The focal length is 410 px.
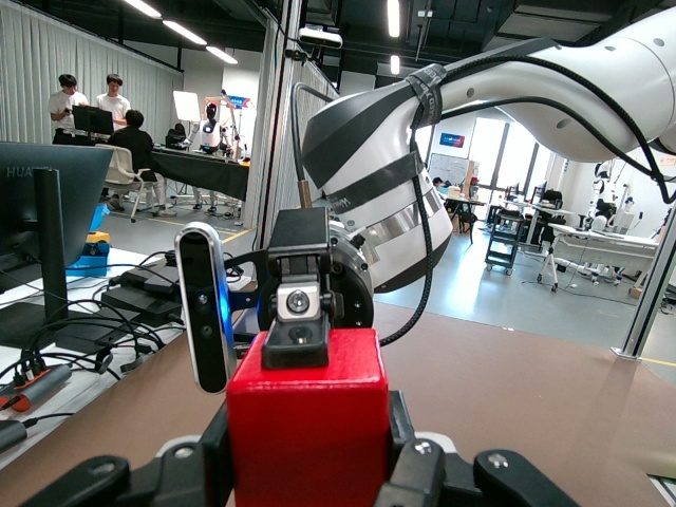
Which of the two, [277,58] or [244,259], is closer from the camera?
[244,259]

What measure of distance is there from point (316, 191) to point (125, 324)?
73.4 centimetres

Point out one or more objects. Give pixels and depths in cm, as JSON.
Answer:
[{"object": "monitor", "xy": [48, 202], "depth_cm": 80.0}]

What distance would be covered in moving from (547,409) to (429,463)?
0.914 meters

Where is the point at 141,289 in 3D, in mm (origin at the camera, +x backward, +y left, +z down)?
(-1071, 527, 84)

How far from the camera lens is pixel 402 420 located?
0.440 feet

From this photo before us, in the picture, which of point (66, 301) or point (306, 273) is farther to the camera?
point (66, 301)

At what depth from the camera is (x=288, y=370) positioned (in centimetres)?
13.5

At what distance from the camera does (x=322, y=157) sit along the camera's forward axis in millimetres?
360

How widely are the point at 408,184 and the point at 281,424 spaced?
27.4cm

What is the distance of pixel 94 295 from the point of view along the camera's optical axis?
1070 mm

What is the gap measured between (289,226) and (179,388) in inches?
25.68

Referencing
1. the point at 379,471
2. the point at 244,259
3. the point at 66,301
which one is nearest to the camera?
the point at 379,471

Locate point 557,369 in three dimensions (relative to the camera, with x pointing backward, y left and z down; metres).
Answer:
(-1.083, -0.575, 0.296)

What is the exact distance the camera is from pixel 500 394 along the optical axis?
2.975ft

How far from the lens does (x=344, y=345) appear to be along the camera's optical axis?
0.153 metres

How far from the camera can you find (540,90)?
0.383m

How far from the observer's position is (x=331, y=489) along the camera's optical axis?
0.425 ft
